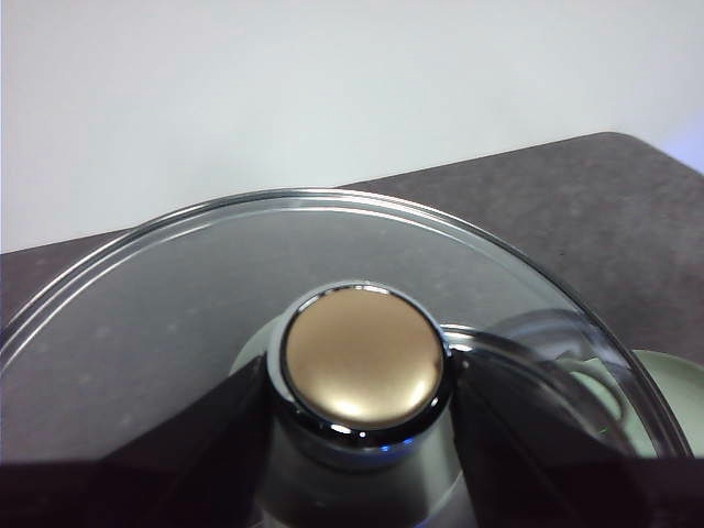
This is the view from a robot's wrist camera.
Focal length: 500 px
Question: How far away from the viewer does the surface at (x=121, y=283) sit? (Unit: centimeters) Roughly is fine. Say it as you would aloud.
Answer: nineteen centimetres

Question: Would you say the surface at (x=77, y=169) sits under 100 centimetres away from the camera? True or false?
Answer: true

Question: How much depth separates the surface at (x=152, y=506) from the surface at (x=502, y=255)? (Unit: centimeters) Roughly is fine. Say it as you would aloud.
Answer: fourteen centimetres

